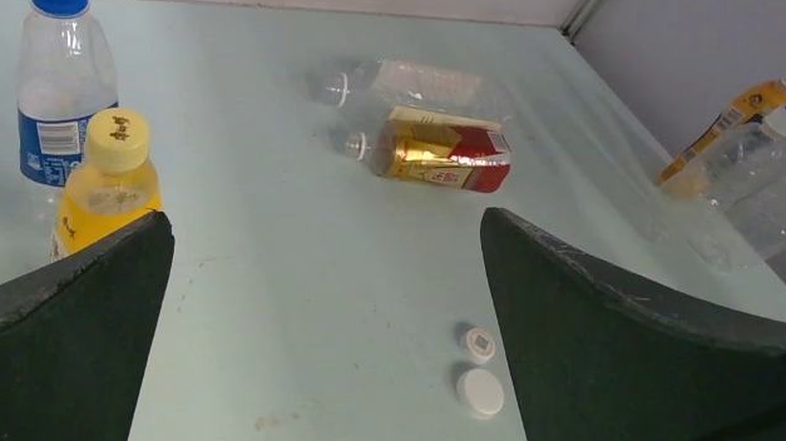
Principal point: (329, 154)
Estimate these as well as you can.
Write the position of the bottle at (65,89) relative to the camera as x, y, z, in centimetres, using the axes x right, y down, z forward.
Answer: (-17.0, -4.2, 34.6)
